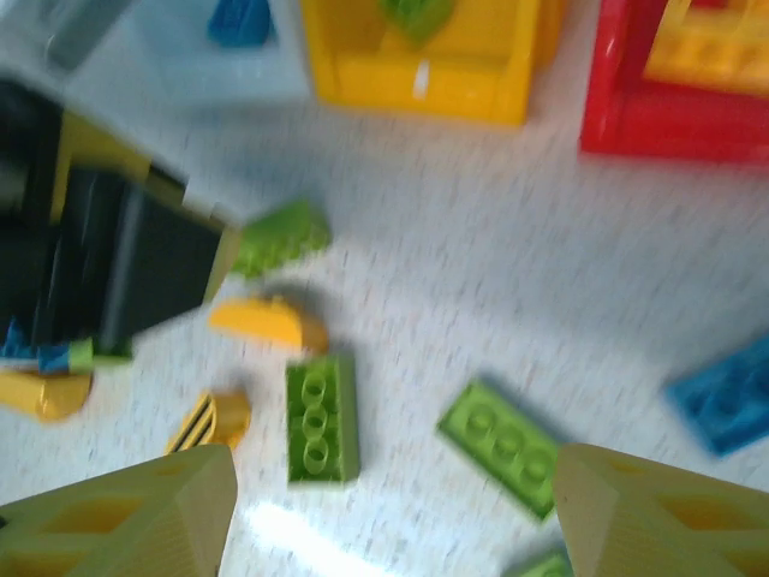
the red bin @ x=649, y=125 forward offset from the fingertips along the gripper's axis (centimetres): 14.0
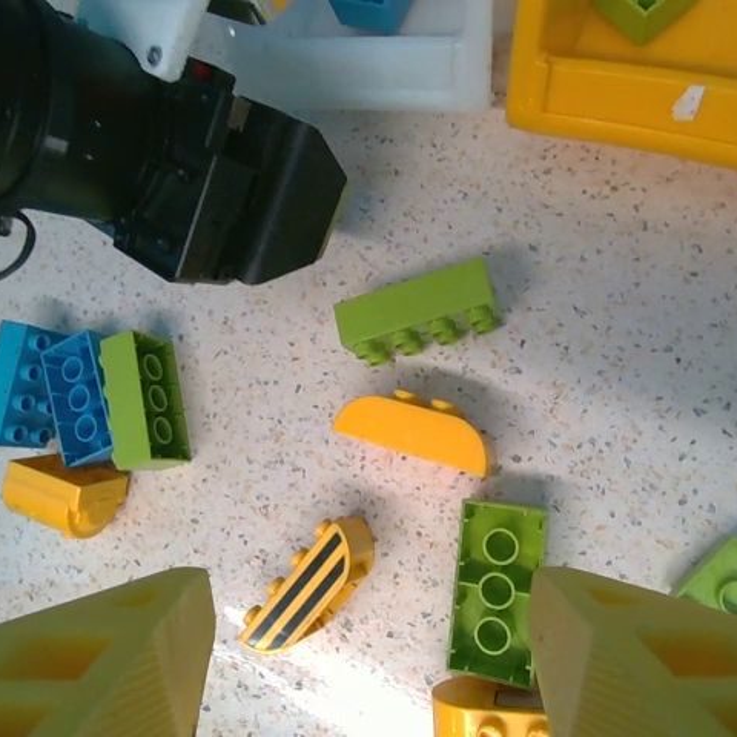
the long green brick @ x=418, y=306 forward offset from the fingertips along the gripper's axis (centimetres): 15.7
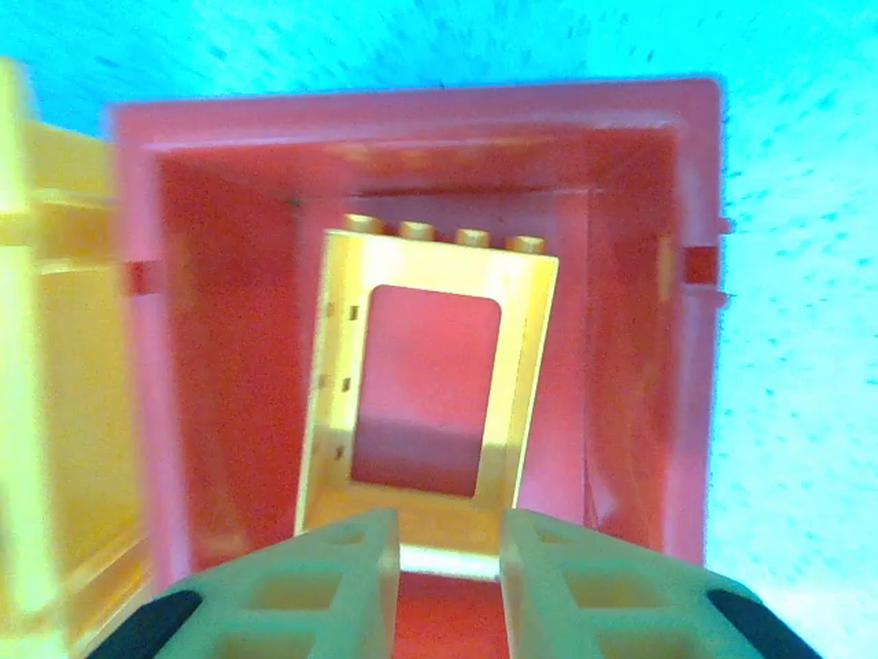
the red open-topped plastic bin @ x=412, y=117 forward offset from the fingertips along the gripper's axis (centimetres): 4.1
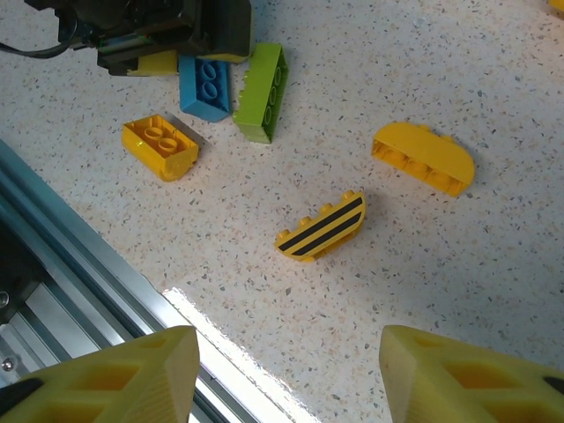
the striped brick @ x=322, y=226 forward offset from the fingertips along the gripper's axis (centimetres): 11.8
